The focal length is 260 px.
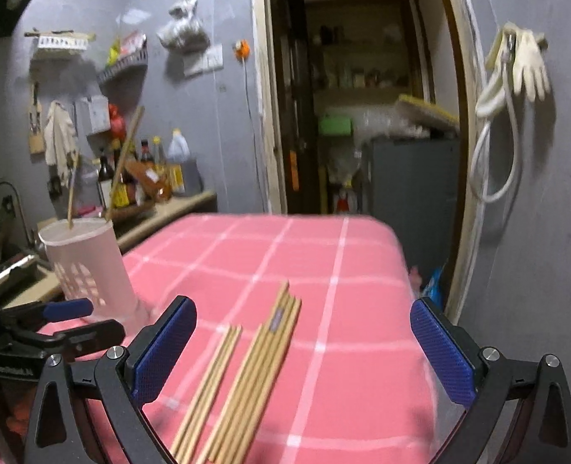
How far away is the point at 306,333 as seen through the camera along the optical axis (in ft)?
0.813

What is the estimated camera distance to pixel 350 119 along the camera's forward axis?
5.838 ft

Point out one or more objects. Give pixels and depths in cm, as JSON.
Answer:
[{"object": "pink checked tablecloth", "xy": [344, 279], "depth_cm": 32.2}]

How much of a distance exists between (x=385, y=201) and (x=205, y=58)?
3.239 feet

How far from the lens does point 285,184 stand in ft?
3.060

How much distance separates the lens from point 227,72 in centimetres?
76.5

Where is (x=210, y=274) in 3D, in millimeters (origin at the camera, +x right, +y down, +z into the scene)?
(-110, 63, 364)

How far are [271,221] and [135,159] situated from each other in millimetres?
773

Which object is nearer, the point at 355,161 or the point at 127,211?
the point at 127,211

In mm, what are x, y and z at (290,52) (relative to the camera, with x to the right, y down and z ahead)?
(17, -1102, 1304)

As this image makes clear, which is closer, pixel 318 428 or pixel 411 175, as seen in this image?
pixel 318 428

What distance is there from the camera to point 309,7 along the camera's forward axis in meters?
1.539

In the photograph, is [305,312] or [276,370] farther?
[305,312]

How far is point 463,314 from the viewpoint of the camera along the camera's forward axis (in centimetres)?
87.1

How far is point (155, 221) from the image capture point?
66.8 cm

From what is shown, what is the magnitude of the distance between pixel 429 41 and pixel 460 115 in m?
1.119

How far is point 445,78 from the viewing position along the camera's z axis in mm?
1133

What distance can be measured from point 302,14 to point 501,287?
6.229ft
